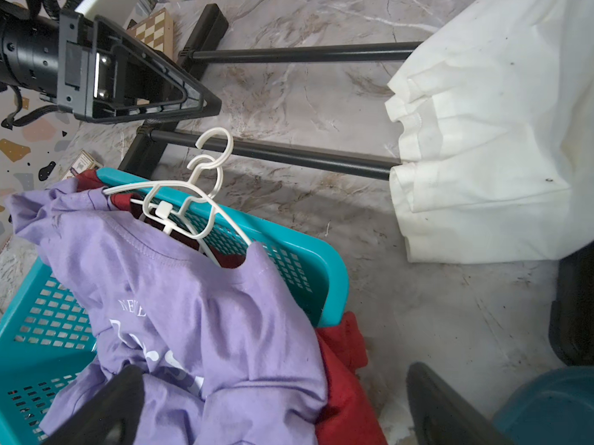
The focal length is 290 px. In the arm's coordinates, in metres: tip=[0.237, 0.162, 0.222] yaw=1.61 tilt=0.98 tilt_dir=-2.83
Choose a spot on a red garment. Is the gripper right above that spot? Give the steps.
Red garment: pixel (351, 438)
Where the gripper would land: (332, 376)
Error right in the image ~ 0.007 m
Error up in the image ~ -0.028 m
Image right, in the arm's axes = (cos(yaw), sin(yaw)) = (cos(1.61), sin(1.61)) = (-0.039, 0.999)
Image up, in the arm's axes = (-sin(yaw), cos(yaw)) = (-0.999, -0.039)
Move = error right * image right + error up * image up = 0.007 * (-0.039, 0.999) + (-0.028) * (-0.999, -0.039) = (0.028, 0.008) m
New position = tip + move = (0.237, 0.162) + (0.028, 0.008) = (0.265, 0.170) m
Distance to move = sqrt(0.028**2 + 0.008**2) = 0.029 m
Lined up (within 0.02 m)? 0.029 >= 0.02, so no
